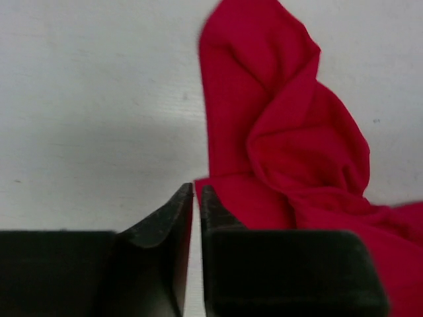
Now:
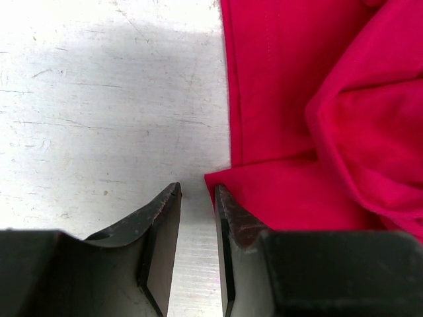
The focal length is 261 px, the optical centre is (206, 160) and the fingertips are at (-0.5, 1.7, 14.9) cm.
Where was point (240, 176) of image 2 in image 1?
[215, 183]
